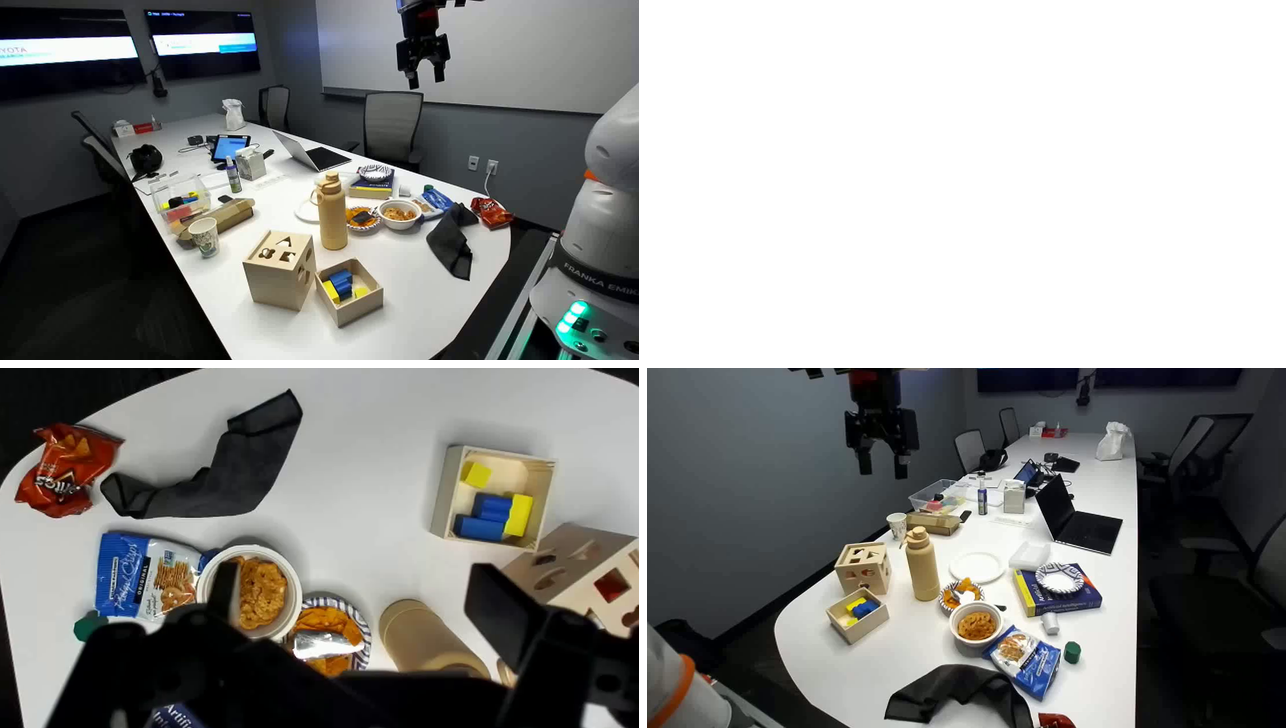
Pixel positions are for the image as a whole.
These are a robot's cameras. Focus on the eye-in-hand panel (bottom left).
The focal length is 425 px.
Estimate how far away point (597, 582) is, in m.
0.57
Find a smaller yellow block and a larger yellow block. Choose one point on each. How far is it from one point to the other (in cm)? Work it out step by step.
Smaller yellow block: at (477, 475), depth ~ 61.9 cm
Larger yellow block: at (518, 515), depth ~ 62.1 cm
Difference across the image ~ 8.5 cm
Depth difference = 62.1 - 61.9 = 0.2 cm
Distance = sqrt(difference across the image**2 + depth difference**2) = sqrt(8.5**2 + 0.2**2) = 8.5 cm
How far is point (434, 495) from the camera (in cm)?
65.6
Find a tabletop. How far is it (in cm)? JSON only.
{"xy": [361, 435], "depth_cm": 64.6}
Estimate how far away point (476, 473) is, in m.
0.62
